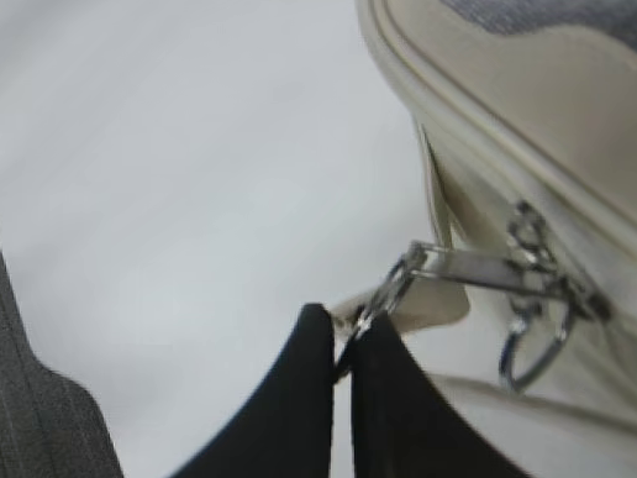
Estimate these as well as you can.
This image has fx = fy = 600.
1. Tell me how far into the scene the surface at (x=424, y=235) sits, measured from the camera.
25.6 centimetres
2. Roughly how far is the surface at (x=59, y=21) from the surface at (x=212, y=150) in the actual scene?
20.6 centimetres
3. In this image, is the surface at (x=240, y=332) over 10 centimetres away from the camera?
yes
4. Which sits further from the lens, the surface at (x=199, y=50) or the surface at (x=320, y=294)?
the surface at (x=199, y=50)
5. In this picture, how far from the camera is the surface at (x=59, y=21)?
44.9 centimetres
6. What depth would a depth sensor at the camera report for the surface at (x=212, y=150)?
33.1 centimetres
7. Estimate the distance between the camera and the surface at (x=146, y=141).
35.7 centimetres
